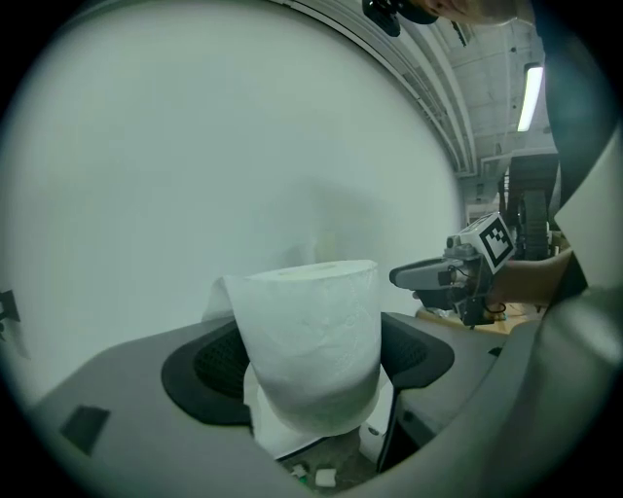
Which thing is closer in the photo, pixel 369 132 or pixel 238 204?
pixel 238 204

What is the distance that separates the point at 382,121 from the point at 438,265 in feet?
2.818

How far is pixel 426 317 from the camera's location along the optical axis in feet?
2.563

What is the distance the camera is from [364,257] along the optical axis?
0.507 meters

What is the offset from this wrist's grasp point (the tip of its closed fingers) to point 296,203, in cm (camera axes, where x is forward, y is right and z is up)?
(25.1, -5.0, 16.4)

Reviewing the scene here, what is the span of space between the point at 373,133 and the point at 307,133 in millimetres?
391

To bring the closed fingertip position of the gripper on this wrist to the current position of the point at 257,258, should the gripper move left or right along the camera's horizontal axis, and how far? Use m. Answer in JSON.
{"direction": "left", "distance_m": 0.132}

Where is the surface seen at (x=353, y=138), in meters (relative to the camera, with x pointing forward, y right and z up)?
(0.472, 0.154, 0.414)

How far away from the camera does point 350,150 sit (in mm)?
462

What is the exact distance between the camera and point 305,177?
1.216 feet

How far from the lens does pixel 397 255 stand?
0.643 m

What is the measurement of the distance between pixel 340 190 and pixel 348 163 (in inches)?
4.45

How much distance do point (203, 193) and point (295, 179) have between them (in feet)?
0.711

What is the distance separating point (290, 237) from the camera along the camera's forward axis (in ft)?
1.168

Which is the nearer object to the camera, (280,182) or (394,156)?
(280,182)

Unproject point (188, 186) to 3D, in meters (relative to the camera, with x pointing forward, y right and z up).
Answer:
(0.231, -0.252, 0.124)

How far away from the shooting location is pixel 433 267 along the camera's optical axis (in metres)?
0.162

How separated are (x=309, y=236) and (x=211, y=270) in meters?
0.242

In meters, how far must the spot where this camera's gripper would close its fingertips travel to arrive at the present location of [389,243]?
0.593

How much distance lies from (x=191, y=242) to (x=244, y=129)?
288mm

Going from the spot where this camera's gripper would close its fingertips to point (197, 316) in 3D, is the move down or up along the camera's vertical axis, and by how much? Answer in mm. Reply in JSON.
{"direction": "down", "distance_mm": 93}

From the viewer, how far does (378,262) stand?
0.552 m

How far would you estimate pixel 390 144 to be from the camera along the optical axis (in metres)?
0.633

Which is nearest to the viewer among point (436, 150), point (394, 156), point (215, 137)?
point (215, 137)

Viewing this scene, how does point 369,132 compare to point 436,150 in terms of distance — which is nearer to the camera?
point 369,132

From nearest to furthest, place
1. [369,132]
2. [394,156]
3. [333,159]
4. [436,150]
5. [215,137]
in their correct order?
1. [215,137]
2. [333,159]
3. [369,132]
4. [394,156]
5. [436,150]

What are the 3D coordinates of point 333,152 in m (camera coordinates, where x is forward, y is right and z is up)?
(0.420, 0.065, 0.306)
